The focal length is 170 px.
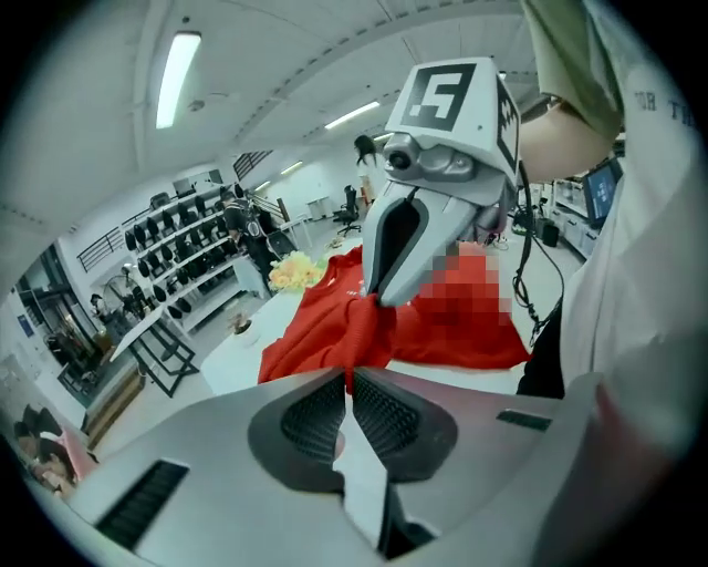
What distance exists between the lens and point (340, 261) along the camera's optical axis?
20.67 inches

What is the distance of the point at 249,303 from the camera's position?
2.324m

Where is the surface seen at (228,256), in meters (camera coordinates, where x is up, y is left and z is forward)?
(0.476, 2.125, 2.511)

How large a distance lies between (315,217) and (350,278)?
624.3 centimetres

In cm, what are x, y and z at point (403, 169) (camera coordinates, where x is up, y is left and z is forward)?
(9.0, -4.2, 11.4)

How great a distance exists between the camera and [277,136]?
9.533ft

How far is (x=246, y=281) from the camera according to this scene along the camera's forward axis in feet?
7.304

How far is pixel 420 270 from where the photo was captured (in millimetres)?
110

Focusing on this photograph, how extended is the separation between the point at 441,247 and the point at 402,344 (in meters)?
0.195

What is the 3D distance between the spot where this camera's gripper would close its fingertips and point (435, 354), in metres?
0.161

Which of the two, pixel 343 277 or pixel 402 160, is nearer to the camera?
pixel 402 160

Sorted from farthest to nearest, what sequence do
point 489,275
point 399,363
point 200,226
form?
point 200,226 > point 489,275 > point 399,363

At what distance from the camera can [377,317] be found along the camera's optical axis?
5.14 inches

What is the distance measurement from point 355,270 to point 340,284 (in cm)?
7.6

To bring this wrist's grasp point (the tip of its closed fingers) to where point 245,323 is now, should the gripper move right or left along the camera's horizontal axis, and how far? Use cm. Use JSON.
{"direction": "left", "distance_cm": 24.4}

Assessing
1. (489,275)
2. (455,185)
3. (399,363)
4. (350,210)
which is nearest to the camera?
(455,185)

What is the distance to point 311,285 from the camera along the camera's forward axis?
1.690 feet

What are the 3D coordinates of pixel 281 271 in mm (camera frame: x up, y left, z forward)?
(39, 226, 523)

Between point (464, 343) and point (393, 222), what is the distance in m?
0.205

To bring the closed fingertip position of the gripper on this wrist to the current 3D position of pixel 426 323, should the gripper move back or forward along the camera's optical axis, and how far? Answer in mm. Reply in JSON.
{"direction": "forward", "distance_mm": 161}

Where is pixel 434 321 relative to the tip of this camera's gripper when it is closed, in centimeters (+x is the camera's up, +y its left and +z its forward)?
(-1.2, -13.6, 15.7)

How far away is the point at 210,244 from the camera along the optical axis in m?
2.178

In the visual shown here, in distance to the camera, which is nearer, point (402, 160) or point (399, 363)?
point (402, 160)

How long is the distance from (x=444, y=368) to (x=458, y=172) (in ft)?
0.771

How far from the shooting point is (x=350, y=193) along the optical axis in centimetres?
350.5

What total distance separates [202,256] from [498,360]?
10.622 ft

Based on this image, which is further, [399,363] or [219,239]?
[219,239]
